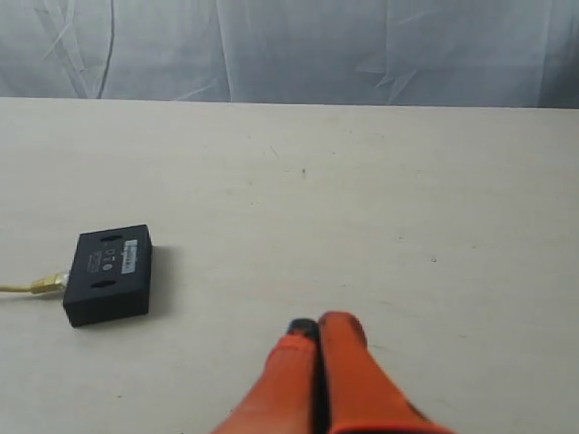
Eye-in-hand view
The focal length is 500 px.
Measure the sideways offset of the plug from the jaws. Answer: 203 millimeters to the left to line up with the plug.
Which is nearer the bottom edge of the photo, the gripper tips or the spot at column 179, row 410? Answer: The spot at column 179, row 410 is nearer the bottom of the photo than the gripper tips.
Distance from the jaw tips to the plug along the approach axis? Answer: Roughly 245 millimeters.
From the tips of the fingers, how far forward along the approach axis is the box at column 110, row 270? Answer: That'd be 240 millimeters.
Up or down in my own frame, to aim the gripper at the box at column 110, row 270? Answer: To aim directly at the box at column 110, row 270, the end effector must shift, in its own frame, down.
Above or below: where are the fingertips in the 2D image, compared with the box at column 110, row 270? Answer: In the 2D image, the fingertips are below the box at column 110, row 270.
